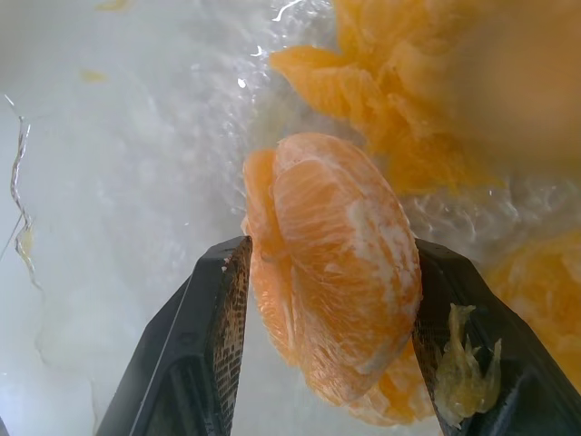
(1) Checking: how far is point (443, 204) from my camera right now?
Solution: 9.7cm
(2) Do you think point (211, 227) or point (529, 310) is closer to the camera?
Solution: point (529, 310)
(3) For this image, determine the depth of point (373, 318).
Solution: 7.4cm
